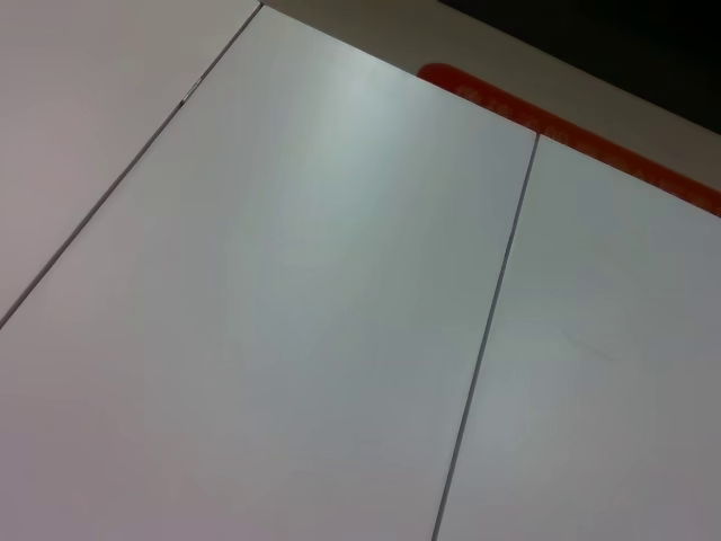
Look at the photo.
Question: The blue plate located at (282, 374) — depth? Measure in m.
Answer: blue plate not visible

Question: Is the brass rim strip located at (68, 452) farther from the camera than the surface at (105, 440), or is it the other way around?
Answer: no brass rim strip in this image

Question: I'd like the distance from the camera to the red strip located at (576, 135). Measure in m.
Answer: 1.99

